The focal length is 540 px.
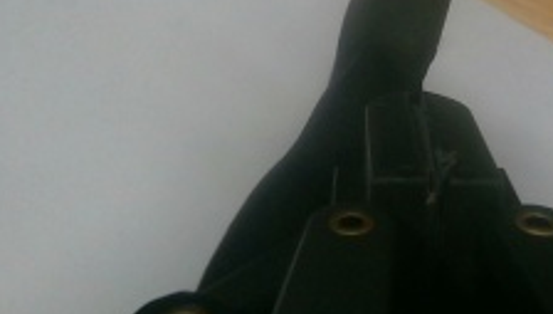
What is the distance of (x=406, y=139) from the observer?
3.51 inches

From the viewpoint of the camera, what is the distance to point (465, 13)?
0.251 m

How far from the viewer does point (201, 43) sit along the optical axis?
0.837ft

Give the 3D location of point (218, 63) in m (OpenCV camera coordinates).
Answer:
(-0.026, -0.043, 0.249)

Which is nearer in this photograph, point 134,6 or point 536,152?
point 536,152

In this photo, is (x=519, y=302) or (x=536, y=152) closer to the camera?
(x=519, y=302)

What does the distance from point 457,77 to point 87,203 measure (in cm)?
16.4

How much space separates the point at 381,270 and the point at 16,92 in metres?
0.231

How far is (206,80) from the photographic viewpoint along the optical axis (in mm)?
245

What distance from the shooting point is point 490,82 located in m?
0.232

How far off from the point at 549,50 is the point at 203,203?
0.173 metres

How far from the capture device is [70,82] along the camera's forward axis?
0.252m

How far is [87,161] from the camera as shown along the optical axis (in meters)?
0.231

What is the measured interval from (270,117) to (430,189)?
0.509 feet

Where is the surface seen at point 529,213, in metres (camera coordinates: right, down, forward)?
(0.035, 0.008, 0.070)

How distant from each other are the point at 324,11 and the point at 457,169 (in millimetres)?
192

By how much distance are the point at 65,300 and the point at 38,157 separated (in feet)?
0.204

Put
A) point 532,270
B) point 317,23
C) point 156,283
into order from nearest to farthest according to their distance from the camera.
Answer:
point 532,270
point 156,283
point 317,23

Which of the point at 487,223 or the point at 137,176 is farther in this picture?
the point at 137,176

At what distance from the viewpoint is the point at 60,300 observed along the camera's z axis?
0.680 feet

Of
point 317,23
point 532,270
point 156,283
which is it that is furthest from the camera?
point 317,23

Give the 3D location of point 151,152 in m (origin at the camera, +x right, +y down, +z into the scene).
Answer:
(-0.050, -0.003, 0.230)

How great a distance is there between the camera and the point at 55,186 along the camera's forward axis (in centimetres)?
22.8
